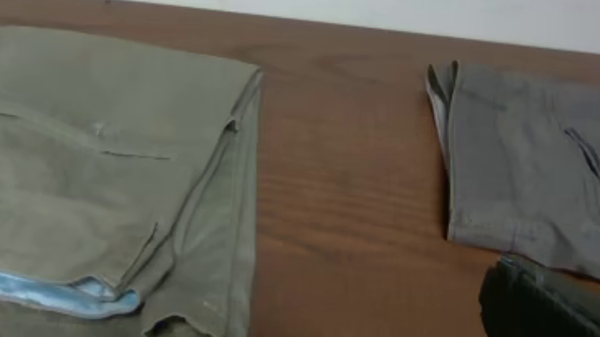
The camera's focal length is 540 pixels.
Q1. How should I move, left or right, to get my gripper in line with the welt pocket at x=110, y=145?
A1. left

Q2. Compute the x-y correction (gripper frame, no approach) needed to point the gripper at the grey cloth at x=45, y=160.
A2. left by 5 inches, down by 4 inches

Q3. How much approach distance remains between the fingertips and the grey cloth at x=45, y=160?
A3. 8 inches

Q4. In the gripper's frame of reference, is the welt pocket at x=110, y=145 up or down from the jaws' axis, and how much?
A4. down by 4 inches

